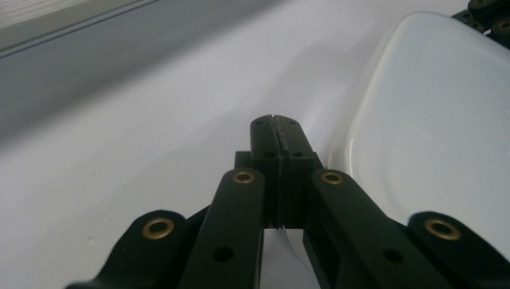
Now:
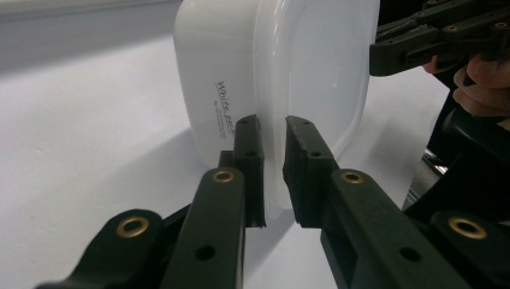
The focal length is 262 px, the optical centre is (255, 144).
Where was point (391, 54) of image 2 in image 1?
moved
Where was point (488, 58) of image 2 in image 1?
out of view
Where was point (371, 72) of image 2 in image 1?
moved
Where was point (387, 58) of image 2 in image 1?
moved
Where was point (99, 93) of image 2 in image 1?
[153, 133]
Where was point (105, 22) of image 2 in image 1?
[146, 24]
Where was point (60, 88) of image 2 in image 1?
[105, 135]
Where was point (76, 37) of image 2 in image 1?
[114, 55]
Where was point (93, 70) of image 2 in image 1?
[141, 99]
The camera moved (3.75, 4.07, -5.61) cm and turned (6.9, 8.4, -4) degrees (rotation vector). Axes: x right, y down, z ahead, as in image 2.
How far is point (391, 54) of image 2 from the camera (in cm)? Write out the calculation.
In image 1: it moved, so can't triangulate
Depth ~ 16.8 cm
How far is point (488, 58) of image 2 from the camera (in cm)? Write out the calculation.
In image 1: out of view, so can't triangulate
Depth ~ 16.2 cm
